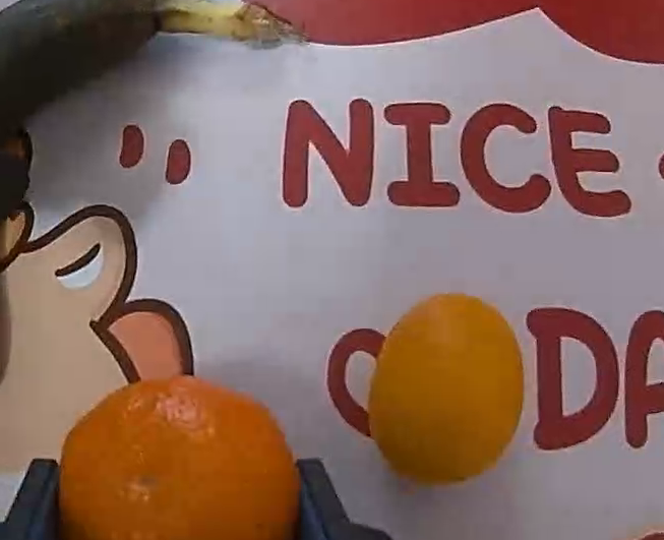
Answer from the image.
From where the picture was taken, the spot at pixel (523, 255) is about 15 cm away.
Along the camera's viewing axis, the orange located at (177, 491) is 9 cm out.
The smaller yellow-orange fruit located at (441, 392) appears at a camera distance of 11 cm.
The distance between the lens and the spot at pixel (508, 482) is 13 cm.
The estimated depth of the spot at pixel (214, 12) from the camera is 16 cm.
The depth at the spot at pixel (112, 28) is 15 cm.
Seen from the camera, the spot at pixel (572, 176) lies at a depth of 15 cm.
